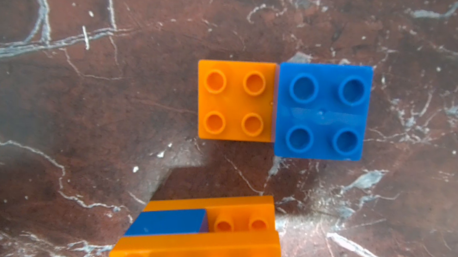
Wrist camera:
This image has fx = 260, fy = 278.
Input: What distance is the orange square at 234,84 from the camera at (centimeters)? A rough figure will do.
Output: 11 centimeters
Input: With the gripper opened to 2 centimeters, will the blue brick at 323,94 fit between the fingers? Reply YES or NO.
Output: NO
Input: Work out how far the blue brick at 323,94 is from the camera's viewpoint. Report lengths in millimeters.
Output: 89 millimeters
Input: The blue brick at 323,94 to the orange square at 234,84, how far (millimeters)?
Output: 37 millimeters
